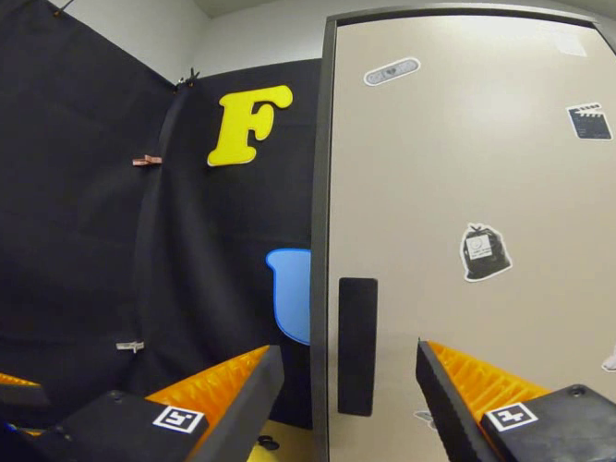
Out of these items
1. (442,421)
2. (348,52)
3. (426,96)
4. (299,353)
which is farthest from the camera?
(299,353)

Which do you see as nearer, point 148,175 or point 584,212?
point 584,212

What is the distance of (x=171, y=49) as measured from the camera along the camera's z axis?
1.10 metres

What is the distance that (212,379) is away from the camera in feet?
0.34

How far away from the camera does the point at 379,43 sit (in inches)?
9.70

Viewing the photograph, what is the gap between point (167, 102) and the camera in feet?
3.13

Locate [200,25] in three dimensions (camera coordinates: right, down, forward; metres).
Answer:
(-0.672, -1.302, 1.230)

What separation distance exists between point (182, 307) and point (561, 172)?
94.9 cm

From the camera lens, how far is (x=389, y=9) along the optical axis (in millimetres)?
244

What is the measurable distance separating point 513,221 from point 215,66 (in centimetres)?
146.7

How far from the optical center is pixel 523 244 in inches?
6.96

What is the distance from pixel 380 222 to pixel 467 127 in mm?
117

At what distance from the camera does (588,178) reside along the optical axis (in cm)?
15.2

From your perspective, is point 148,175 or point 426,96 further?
point 148,175

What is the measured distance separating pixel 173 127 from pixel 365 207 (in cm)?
96.6

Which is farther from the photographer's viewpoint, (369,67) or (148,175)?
(148,175)

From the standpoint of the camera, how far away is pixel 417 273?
21.0 cm

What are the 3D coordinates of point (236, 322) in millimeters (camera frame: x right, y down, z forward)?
(-205, 293, 785)

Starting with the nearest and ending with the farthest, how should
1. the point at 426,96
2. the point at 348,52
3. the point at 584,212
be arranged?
the point at 584,212 < the point at 426,96 < the point at 348,52

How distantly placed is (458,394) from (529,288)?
142 mm

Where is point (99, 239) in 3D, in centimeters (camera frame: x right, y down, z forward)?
(-63.0, 4.1, 73.0)

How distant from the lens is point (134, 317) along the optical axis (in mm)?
824

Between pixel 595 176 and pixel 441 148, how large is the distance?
0.454ft
